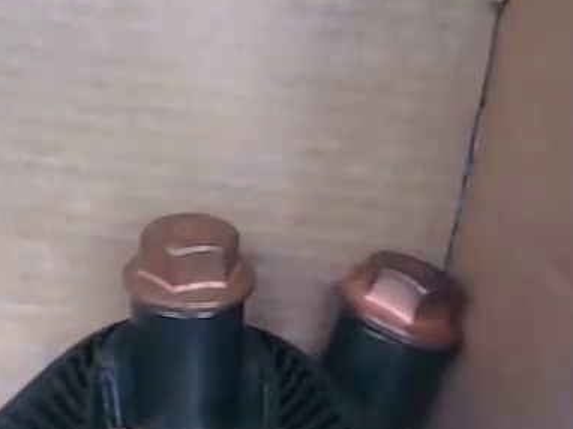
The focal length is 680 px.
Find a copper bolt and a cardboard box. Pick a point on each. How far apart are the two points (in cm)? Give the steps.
Copper bolt: at (396, 291), depth ≈ 11.1 cm
Cardboard box: at (36, 59), depth ≈ 11.6 cm
Difference across the image ≈ 7.1 cm
Depth difference = 11.6 − 11.1 = 0.5 cm
Distance = √(difference across the image² + depth difference²) = √(7.1² + 0.5²) = 7.1 cm
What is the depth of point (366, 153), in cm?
11.7
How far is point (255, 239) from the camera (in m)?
0.122
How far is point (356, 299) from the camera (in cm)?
11.2
